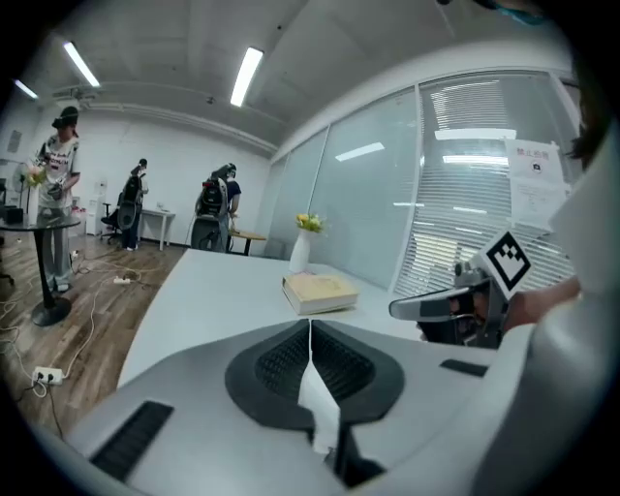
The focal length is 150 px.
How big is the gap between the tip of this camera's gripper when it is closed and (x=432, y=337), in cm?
18.3

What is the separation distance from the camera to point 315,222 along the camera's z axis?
0.747 m

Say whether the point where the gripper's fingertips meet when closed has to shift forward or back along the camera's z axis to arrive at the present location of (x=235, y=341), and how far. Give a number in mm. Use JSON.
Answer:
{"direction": "back", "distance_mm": 43}

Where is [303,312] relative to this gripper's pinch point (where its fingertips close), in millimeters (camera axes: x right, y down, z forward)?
(-23, 124, 271)

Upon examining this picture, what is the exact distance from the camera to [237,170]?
3.139 m

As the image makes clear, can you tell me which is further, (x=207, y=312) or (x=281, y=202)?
(x=281, y=202)

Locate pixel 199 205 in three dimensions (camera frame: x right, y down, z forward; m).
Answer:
(-1.200, -0.458, 1.343)

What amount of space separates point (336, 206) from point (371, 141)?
0.658 metres

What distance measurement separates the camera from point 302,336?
9.3cm

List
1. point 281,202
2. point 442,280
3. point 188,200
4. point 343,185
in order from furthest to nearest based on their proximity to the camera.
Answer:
point 188,200
point 281,202
point 343,185
point 442,280

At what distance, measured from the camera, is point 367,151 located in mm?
1068

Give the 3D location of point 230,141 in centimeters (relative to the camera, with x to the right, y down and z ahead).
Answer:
(-194.1, -260.2, 286.7)

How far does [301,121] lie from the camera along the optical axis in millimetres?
2310

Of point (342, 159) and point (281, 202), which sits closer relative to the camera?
point (342, 159)

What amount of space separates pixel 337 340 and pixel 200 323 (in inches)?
11.79

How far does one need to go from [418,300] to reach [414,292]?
73.2 cm

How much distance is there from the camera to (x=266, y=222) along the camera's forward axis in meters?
2.801

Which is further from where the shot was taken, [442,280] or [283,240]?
[283,240]

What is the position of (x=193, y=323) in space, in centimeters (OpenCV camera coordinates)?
(-22.9, 14.9, 22.5)

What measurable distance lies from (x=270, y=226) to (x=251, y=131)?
8.171 feet

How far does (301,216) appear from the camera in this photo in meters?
0.745

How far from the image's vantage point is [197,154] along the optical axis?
2.530 meters

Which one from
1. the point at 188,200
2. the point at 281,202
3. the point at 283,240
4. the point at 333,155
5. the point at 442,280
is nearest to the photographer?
the point at 442,280

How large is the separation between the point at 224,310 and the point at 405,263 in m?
0.892

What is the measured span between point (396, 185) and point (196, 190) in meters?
3.755

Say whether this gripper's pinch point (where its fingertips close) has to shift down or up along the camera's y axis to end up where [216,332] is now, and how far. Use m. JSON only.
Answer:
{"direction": "down", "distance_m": 0.109}

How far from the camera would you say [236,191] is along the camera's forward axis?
1.668 meters
